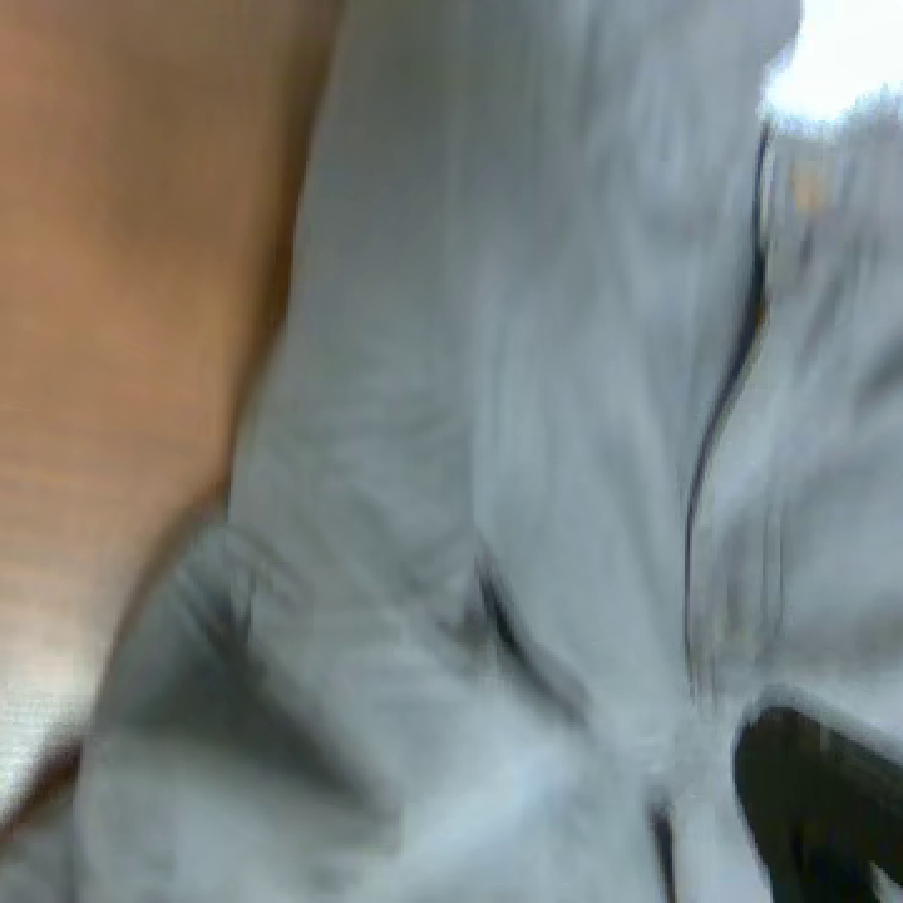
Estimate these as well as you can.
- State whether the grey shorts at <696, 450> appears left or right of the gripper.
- right
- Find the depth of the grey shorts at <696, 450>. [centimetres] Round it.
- roughly 31 centimeters
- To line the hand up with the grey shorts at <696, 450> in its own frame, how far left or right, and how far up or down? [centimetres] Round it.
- right by 13 centimeters, down by 6 centimeters
